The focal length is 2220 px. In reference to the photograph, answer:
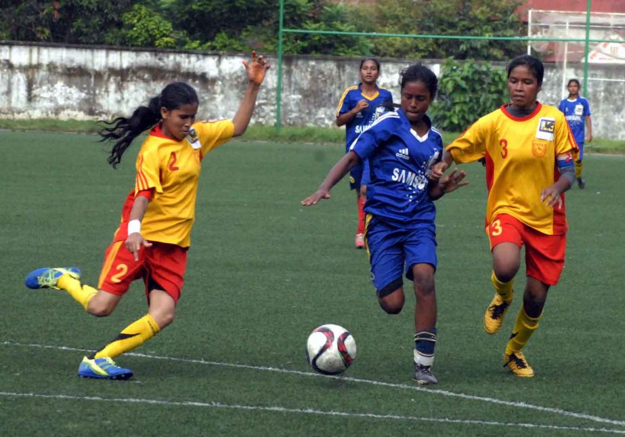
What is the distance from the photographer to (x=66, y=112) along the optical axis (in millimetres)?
50750

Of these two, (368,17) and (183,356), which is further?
(368,17)

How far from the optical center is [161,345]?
40.8 feet

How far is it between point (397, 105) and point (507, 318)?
2.26 meters

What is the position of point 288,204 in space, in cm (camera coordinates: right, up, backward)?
(-29, 17, -2687)

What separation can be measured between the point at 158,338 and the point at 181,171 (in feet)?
6.49

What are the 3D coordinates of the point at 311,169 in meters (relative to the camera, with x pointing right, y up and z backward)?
(-0.01, 0.79, -35.84)

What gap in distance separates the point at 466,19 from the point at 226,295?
5196 centimetres

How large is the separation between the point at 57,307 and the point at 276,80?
3588 centimetres

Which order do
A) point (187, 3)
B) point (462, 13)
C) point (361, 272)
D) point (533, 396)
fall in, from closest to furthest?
1. point (533, 396)
2. point (361, 272)
3. point (187, 3)
4. point (462, 13)

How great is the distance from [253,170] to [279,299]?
19.7m

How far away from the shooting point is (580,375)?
37.5ft

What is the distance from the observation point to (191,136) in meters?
11.3

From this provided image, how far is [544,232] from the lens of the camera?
11.4 meters

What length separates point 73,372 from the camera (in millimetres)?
10969

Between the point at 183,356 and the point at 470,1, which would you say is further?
the point at 470,1

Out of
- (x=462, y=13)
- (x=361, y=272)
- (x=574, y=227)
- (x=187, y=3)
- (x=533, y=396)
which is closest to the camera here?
(x=533, y=396)

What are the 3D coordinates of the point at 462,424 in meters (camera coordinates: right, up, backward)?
(0.64, -0.87, -9.40)

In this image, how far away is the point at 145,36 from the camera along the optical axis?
55437mm

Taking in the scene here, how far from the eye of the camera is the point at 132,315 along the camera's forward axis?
45.9 ft

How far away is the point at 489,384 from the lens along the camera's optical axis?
10.9 meters

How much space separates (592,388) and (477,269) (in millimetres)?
7456
